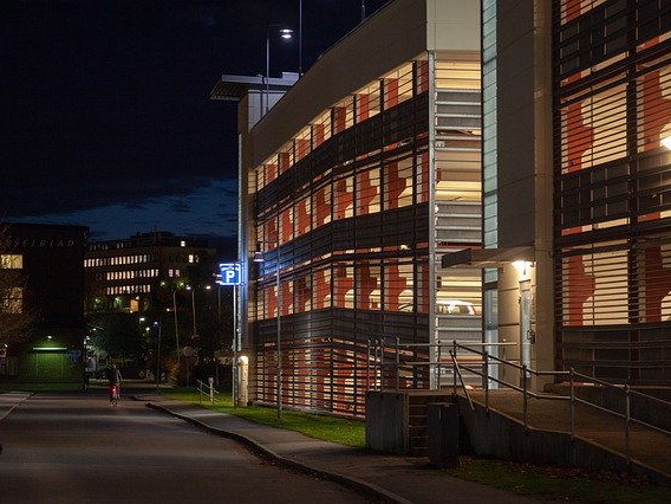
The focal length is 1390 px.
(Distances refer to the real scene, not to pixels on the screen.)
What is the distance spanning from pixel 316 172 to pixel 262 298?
12.5 m

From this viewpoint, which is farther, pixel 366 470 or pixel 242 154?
pixel 242 154

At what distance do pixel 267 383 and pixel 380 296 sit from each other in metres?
18.7

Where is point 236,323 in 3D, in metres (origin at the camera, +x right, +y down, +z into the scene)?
(-4.03, 2.92, 56.60)

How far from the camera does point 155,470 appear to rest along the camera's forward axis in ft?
76.6

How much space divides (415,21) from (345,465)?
16143 millimetres

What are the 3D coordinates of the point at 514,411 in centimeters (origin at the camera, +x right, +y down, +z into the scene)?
(311, 276, 2410)

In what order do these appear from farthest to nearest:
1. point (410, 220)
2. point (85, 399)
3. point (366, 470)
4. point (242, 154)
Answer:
point (85, 399) > point (242, 154) > point (410, 220) > point (366, 470)

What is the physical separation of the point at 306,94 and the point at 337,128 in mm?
3493

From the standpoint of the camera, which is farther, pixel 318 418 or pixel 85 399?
pixel 85 399

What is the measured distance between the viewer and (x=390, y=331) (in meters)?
38.1

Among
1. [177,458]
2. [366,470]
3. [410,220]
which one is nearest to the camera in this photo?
[366,470]

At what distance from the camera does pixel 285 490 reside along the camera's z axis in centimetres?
1992

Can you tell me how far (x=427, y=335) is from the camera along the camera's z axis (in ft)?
116

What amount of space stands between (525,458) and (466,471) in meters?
1.32

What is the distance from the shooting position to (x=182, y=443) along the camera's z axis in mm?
32349

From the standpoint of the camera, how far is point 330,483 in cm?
2113

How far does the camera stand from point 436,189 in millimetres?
36115

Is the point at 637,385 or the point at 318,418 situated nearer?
the point at 637,385

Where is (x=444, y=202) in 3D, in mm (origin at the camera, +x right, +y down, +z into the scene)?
(2838, -1273, 36023)

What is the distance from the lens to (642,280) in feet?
80.8

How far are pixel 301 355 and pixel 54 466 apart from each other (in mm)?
25420

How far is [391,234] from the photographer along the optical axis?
38388 millimetres
